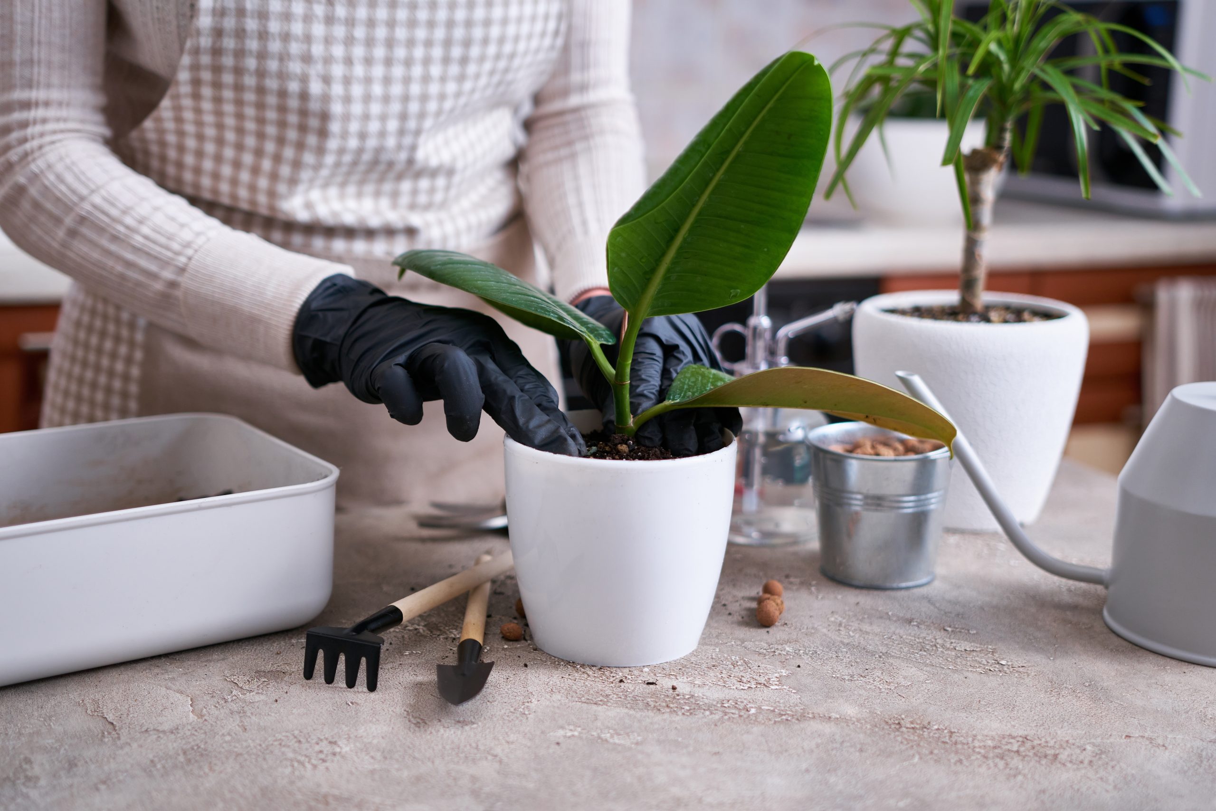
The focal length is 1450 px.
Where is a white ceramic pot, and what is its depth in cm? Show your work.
Location: (618, 552)
Edges: (511, 550), (725, 552)
Apparent size = √((725 - 511)² + (552 - 550)²) = 214 px
True size ≈ 12.4 cm
Distance = focal length × true size / apparent size = 1450 × 12.4 / 214 = 84.0 cm
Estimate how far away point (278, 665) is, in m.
0.865
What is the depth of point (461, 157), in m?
1.217
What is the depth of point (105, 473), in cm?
100.6
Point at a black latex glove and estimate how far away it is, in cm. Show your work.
Location: (426, 364)
Edges: (299, 312), (581, 437)
Apparent size = √((581 - 299)² + (437 - 312)²) = 308 px
True size ≈ 19.5 cm
Distance = focal length × true size / apparent size = 1450 × 19.5 / 308 = 91.8 cm
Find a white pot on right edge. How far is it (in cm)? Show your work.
Location: (986, 388)
Edges: (899, 293), (1057, 466)
Apparent size = √((1057 - 899)² + (466 - 293)²) = 234 px
True size ≈ 17.5 cm
Distance = focal length × true size / apparent size = 1450 × 17.5 / 234 = 108.4 cm
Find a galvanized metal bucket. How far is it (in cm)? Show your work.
Location: (877, 510)
Edges: (847, 422), (904, 587)
Apparent size = √((904 - 847)² + (587 - 422)²) = 175 px
True size ≈ 11.8 cm
Distance = focal length × true size / apparent size = 1450 × 11.8 / 175 = 97.8 cm
